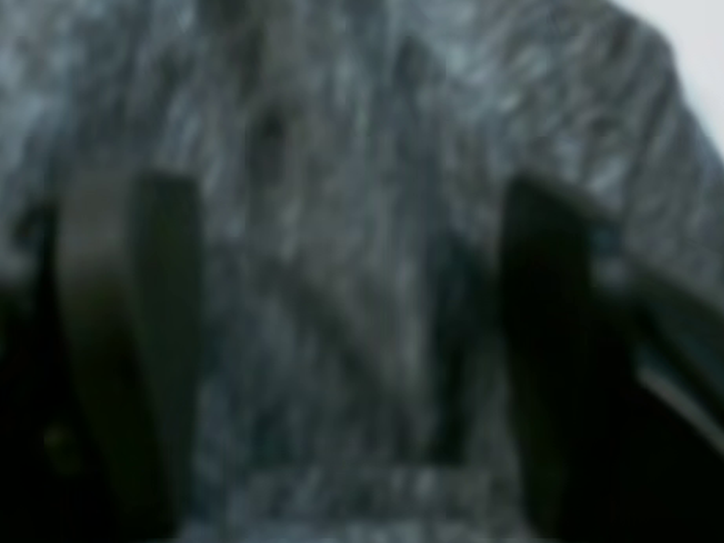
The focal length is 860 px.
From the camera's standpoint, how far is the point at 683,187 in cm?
10.8

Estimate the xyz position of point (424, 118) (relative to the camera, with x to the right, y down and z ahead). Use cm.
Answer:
(0.8, -1.9, 11.1)

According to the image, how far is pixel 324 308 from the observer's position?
0.348 ft

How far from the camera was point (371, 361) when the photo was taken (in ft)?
0.343

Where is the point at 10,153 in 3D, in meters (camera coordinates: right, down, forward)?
(-0.045, -0.015, 0.110)

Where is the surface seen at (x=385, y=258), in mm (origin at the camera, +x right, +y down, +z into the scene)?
(3, -2, 106)

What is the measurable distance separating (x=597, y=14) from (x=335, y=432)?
63mm

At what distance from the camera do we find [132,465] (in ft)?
0.283

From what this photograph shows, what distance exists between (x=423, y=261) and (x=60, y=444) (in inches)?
1.85

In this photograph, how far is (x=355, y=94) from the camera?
111 mm

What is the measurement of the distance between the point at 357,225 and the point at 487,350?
0.022m

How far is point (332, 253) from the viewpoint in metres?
0.107

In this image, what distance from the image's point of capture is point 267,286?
0.352 feet

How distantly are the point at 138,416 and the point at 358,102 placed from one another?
0.050m

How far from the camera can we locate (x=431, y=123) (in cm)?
11.1

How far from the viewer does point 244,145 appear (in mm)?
112

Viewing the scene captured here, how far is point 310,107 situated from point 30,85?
0.037 metres
